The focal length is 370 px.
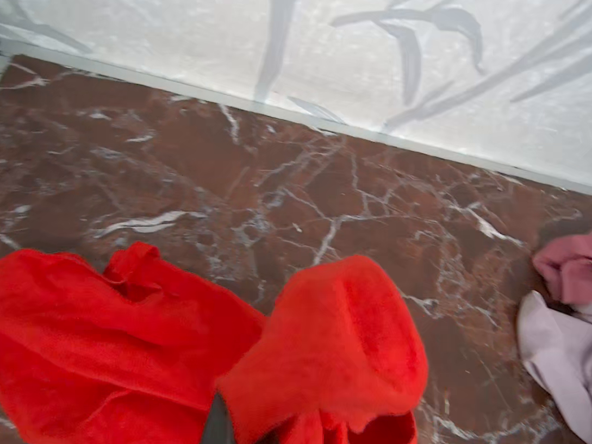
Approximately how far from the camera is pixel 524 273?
0.542m

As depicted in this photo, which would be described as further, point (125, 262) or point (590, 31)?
point (590, 31)

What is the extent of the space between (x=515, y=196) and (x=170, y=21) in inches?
21.63

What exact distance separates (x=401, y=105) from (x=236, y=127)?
24.5 centimetres

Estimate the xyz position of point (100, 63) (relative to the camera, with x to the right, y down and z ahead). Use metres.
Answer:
(-0.270, -0.203, 0.463)

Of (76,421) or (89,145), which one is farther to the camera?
(89,145)

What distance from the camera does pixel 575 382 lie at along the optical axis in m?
0.463

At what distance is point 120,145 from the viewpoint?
1.387 feet

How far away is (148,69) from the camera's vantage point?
0.488 m

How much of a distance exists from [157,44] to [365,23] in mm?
267

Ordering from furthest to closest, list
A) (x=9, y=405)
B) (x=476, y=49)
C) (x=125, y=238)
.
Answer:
1. (x=476, y=49)
2. (x=125, y=238)
3. (x=9, y=405)

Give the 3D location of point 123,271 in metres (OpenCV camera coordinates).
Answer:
(-0.169, 0.044, 0.336)

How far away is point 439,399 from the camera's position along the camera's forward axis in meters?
0.427

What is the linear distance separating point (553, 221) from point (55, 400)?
2.206 ft

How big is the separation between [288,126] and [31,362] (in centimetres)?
39.4

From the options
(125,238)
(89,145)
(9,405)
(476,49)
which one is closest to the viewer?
(9,405)

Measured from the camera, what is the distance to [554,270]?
53.5 centimetres

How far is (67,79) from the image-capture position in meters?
0.435

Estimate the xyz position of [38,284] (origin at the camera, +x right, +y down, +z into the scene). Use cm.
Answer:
(-22.9, 5.2, 29.7)

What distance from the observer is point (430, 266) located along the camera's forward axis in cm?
49.7

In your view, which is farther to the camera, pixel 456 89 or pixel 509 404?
pixel 456 89

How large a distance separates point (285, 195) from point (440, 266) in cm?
21.5

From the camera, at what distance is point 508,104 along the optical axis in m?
0.553
